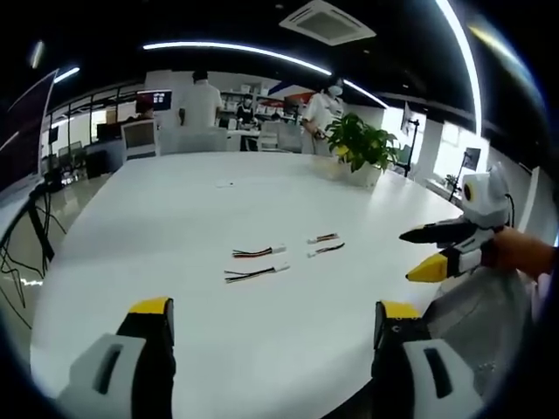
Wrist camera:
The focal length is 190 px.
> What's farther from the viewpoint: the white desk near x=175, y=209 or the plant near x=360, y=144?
plant
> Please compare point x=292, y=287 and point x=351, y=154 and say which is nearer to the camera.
point x=292, y=287
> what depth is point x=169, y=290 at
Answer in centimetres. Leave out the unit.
20.7
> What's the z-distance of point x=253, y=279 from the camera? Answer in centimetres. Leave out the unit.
25.5
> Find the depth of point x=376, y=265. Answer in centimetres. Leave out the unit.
31.3
